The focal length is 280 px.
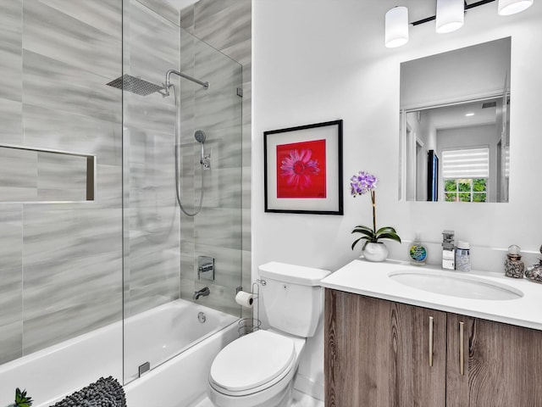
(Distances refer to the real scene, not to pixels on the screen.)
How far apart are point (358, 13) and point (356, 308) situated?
5.14 ft

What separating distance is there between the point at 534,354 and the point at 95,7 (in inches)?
107

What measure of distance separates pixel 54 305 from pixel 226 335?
1.04 meters

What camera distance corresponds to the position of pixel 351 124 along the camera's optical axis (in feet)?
5.31

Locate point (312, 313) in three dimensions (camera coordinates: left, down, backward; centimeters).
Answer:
(-23, 60, -153)

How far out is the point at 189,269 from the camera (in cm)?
189

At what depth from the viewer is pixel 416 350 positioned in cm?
100

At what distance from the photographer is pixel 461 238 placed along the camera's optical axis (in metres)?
1.33

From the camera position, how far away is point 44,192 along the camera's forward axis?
5.21 ft

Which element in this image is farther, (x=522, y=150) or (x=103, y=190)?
(x=103, y=190)

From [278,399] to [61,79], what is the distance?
2.09 meters

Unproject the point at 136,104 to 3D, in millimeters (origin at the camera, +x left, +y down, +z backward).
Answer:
(690, -507, -1437)

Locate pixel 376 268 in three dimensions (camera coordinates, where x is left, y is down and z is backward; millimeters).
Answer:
(-510, 313, -1351)

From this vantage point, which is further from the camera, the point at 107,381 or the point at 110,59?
the point at 110,59

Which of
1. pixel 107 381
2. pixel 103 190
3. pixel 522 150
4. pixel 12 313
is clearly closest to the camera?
pixel 107 381

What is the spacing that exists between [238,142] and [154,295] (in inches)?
45.7

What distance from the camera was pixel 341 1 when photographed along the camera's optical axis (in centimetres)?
163

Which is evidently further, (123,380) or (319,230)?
(319,230)

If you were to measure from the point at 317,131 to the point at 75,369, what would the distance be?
1.98 metres

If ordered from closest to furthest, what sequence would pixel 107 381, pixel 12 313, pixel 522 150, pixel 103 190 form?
1. pixel 107 381
2. pixel 522 150
3. pixel 12 313
4. pixel 103 190

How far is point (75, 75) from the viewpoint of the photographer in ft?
5.56

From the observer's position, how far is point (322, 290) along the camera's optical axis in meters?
1.57

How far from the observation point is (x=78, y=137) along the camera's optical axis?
5.63 feet
